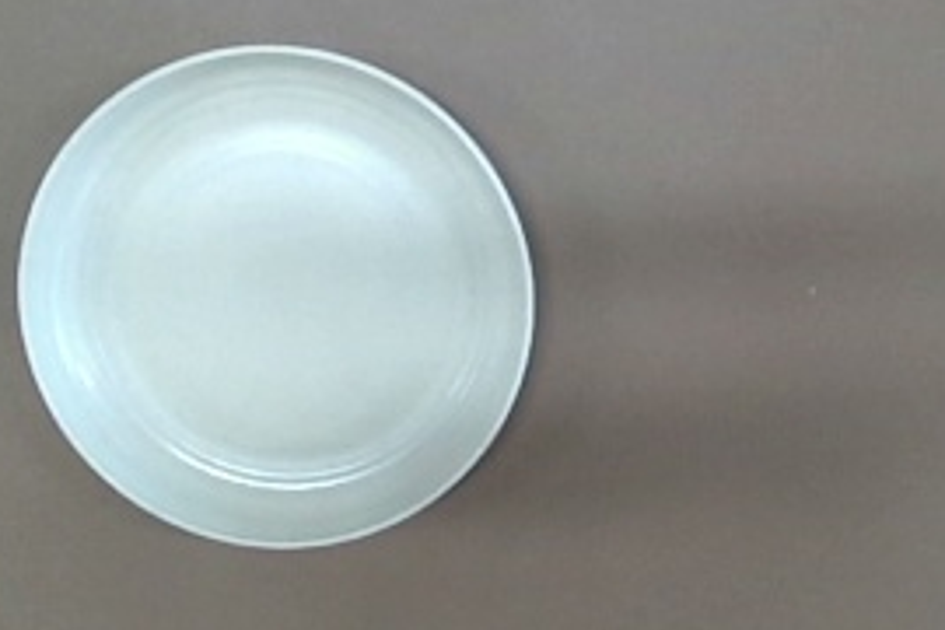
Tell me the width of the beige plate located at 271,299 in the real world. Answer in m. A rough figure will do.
0.20
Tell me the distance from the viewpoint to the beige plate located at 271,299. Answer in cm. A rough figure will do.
54
